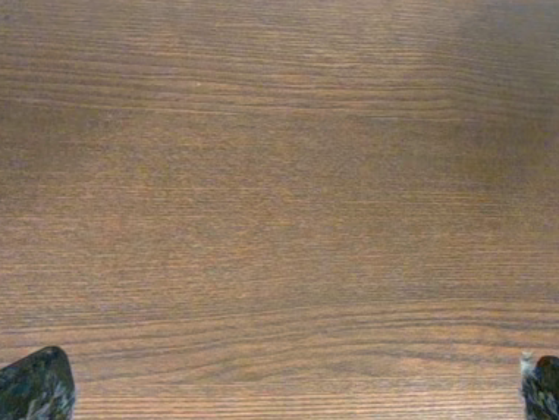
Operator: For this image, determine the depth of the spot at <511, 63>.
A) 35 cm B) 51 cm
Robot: A) 35 cm
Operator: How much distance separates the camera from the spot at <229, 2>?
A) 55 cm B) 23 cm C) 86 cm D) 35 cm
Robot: D) 35 cm
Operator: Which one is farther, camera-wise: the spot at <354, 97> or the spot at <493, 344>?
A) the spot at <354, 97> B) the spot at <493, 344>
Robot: A) the spot at <354, 97>
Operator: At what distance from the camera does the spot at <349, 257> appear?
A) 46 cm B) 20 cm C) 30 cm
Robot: C) 30 cm
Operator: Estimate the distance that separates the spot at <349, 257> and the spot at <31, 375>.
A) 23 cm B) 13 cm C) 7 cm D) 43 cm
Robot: A) 23 cm
